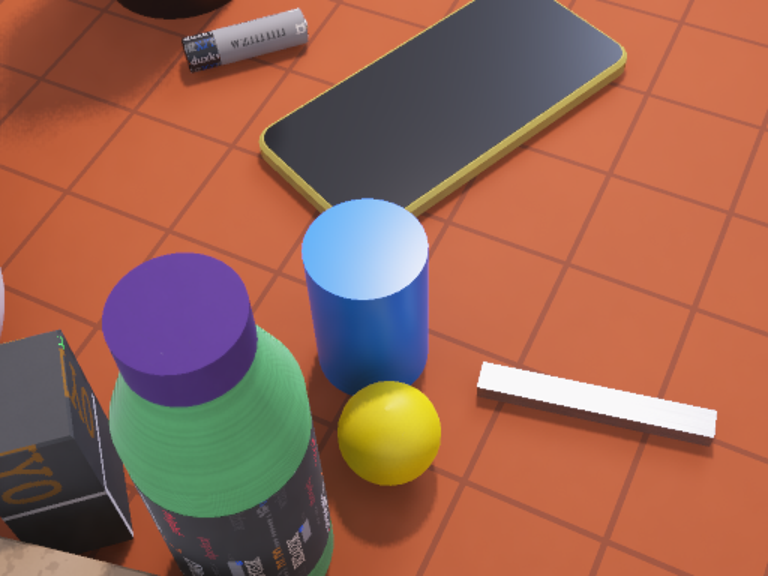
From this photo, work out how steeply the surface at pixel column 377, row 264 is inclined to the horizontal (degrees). Approx. 0°
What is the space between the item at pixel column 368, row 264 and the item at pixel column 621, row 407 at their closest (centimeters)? Approx. 1.9 centimeters
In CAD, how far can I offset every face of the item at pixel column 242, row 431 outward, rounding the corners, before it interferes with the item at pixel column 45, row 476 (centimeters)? Approx. 1.4 centimeters
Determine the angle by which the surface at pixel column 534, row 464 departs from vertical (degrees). Approx. 90°
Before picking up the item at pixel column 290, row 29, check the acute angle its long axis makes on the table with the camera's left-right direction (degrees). Approx. 19°
